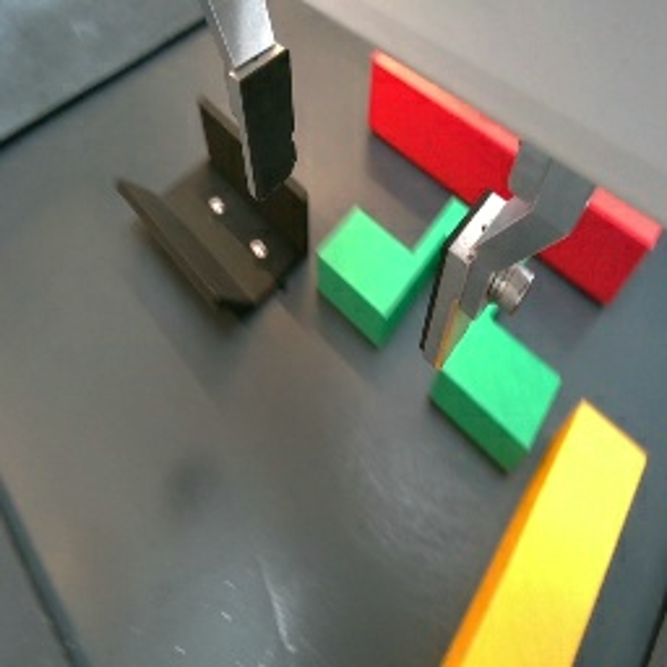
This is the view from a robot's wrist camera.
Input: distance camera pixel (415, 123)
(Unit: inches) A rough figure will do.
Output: Estimated at 13 inches.
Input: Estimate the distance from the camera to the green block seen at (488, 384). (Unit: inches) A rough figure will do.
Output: Looks like 10 inches.
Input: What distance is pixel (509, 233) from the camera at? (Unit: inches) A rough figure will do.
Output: Approximately 4 inches.
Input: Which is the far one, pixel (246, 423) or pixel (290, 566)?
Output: Pixel (246, 423) is deeper.
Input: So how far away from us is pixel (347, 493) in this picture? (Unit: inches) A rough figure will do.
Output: Looks like 10 inches.
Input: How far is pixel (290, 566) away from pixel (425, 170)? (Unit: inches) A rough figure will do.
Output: roughly 11 inches
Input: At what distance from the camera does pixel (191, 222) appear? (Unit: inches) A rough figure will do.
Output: Approximately 13 inches.
